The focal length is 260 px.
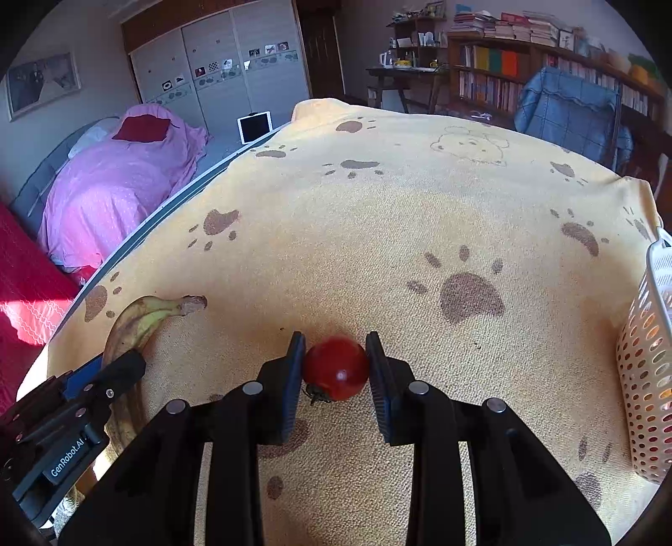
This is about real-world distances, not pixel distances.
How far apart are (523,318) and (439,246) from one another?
0.256 ft

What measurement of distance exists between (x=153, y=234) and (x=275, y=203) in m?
0.141

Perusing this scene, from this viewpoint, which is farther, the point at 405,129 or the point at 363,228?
the point at 405,129

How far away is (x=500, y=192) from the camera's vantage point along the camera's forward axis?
20.0 centimetres

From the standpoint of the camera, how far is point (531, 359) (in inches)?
4.30

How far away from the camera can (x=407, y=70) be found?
5.085 ft

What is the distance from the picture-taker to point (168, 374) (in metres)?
0.137

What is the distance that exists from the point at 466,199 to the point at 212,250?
0.227 m

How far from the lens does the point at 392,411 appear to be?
72 mm

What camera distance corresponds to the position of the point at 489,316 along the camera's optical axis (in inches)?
5.23

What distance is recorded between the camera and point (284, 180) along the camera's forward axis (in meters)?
0.260

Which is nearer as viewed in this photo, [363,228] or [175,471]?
[175,471]

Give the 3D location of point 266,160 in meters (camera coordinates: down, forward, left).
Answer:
(-0.150, 0.308, 0.087)

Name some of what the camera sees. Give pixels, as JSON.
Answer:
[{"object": "white perforated basket", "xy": [647, 370]}]

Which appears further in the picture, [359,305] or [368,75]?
[368,75]

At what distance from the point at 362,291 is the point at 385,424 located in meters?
0.096

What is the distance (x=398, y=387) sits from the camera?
81 mm

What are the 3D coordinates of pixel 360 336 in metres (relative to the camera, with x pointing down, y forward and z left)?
(0.034, 0.141, -0.015)
